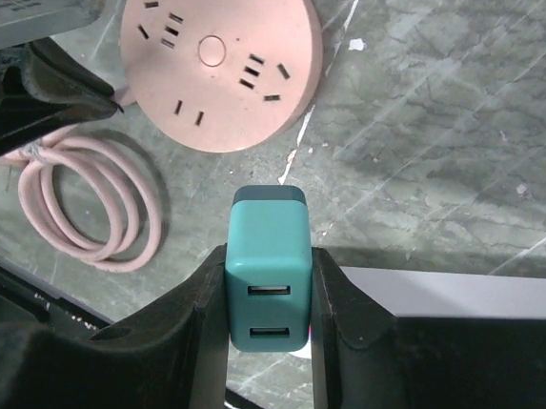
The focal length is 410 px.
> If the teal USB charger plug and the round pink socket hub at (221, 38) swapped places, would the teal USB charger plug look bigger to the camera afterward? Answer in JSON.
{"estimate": "no"}
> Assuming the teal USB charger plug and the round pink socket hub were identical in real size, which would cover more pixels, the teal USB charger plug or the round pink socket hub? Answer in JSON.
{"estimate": "the teal USB charger plug"}
